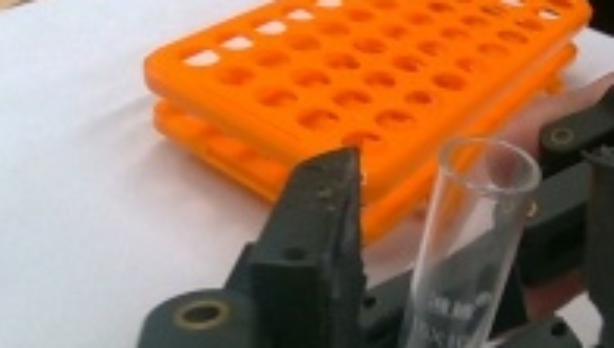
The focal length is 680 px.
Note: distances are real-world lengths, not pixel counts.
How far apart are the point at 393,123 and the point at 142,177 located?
0.12 m

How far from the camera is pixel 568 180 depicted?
0.14 m

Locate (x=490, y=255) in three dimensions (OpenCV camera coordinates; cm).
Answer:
(2.8, 1.3, 10.2)

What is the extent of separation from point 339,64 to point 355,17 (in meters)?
0.05

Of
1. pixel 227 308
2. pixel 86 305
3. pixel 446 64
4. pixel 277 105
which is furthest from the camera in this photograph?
pixel 446 64

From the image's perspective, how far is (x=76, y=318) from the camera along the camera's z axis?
25.3 centimetres

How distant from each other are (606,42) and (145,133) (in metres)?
0.32

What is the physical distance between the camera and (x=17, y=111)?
1.145ft

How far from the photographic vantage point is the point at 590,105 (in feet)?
0.51

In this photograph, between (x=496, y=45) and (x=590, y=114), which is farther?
(x=496, y=45)

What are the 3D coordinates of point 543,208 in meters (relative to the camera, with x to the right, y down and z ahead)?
(0.051, 0.007, 0.140)

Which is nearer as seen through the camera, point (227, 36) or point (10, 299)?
point (10, 299)

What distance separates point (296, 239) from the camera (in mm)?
81

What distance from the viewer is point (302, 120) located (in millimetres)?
278

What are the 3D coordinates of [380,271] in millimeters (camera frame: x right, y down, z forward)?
(31, 40, 278)

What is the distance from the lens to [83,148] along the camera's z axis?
330 millimetres

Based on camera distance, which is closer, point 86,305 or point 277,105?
point 86,305

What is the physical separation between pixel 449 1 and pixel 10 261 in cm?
25.0

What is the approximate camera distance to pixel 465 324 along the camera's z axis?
0.11 m

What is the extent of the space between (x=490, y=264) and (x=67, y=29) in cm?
36.4

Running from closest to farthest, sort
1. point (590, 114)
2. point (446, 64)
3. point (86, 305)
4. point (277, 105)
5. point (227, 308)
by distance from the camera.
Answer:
point (227, 308)
point (590, 114)
point (86, 305)
point (277, 105)
point (446, 64)

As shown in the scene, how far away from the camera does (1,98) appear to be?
14.01 inches

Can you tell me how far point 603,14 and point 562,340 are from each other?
1.07m
